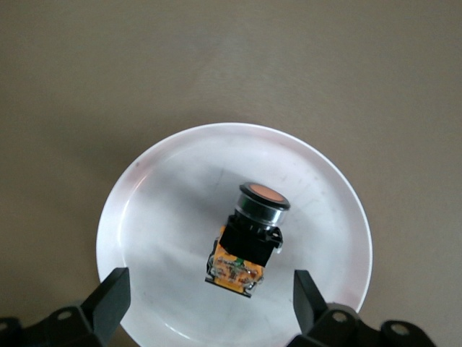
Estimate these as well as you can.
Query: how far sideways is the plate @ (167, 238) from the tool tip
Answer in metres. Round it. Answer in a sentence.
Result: I need to move sideways to line up with the plate @ (167, 238), and the move is 0.04 metres to the left.
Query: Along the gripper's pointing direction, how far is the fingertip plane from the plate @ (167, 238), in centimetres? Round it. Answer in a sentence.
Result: To be level with the plate @ (167, 238), the gripper must still advance 4 centimetres.
